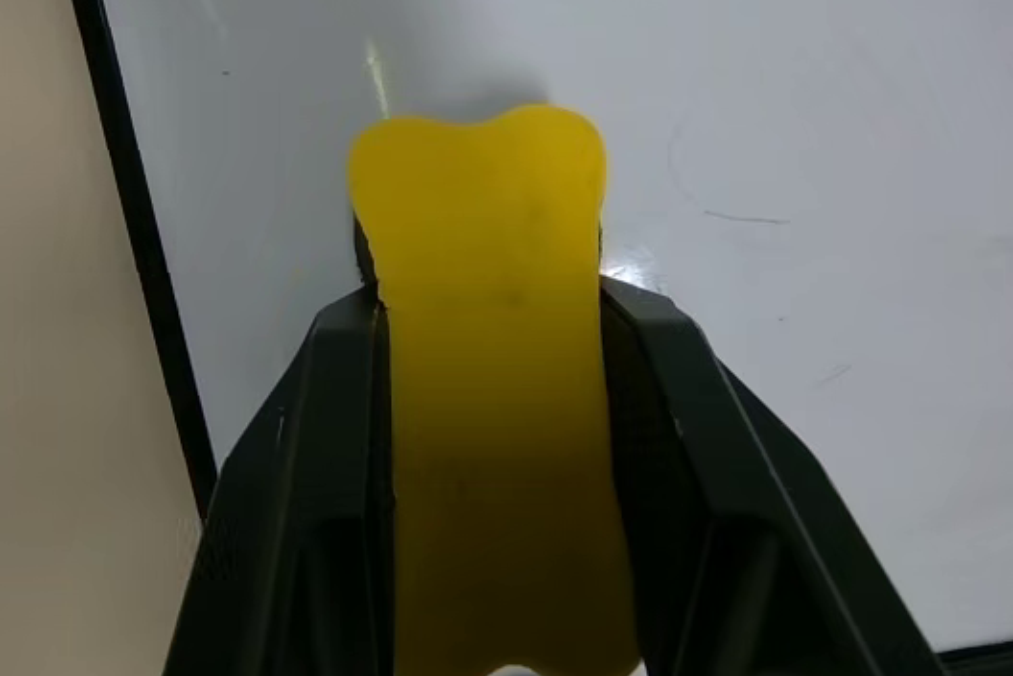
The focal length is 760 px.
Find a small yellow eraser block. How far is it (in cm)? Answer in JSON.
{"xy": [480, 214], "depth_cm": 8.6}
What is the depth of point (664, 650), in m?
0.069
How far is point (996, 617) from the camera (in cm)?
11.2
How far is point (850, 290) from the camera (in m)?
0.106
